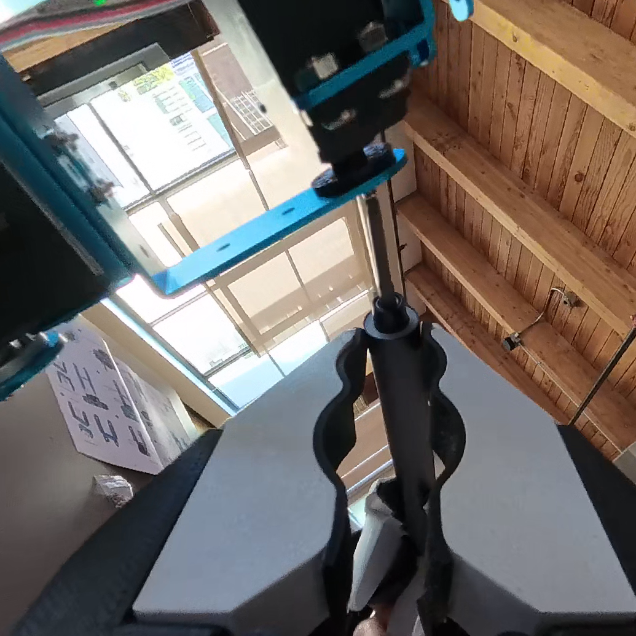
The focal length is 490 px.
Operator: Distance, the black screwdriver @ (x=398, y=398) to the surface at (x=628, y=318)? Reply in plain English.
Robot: Somewhere around 331.1 cm.
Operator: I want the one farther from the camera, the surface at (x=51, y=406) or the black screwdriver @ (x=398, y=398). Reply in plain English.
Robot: That's the surface at (x=51, y=406).
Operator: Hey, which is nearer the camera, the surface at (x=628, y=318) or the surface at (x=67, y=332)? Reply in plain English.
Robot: That would be the surface at (x=67, y=332).
